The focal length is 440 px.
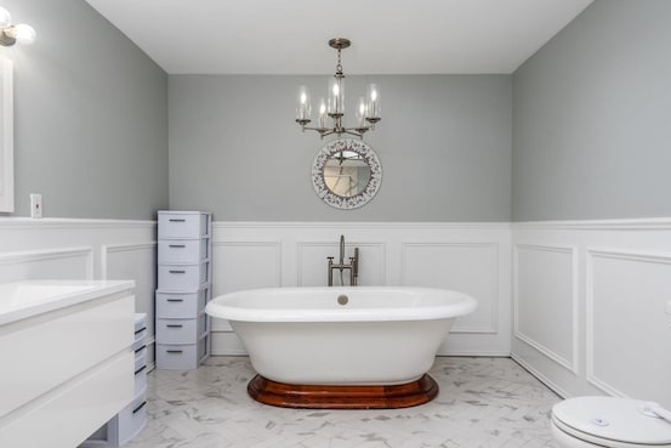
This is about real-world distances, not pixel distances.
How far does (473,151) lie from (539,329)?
1.49 m

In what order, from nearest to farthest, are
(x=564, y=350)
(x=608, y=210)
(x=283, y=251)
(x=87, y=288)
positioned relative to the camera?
(x=87, y=288), (x=608, y=210), (x=564, y=350), (x=283, y=251)

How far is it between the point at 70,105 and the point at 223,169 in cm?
141

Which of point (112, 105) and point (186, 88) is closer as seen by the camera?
point (112, 105)

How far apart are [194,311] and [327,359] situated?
125cm

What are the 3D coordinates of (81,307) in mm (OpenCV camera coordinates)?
(-887, 293, 1557)

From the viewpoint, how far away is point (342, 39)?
2.94 metres

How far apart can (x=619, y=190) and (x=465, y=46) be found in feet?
4.83

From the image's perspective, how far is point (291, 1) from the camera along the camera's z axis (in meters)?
2.46

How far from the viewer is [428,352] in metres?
2.65

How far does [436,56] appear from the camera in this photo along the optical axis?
3.24 m

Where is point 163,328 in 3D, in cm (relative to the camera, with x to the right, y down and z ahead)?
(-128, 78, 330)

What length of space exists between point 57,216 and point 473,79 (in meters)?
3.13

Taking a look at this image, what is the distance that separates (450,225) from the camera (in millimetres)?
3647

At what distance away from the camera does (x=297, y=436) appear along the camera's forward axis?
7.45 feet

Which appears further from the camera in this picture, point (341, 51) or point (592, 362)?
point (341, 51)

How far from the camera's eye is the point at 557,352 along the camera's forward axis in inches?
111

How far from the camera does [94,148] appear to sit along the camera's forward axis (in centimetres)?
260

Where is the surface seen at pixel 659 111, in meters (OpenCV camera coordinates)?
(1.44, -0.50, 1.93)

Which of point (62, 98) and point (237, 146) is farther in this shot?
point (237, 146)

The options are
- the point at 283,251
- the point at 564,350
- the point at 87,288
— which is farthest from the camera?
the point at 283,251

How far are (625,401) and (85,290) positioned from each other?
199 centimetres

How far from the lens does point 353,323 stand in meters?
2.51
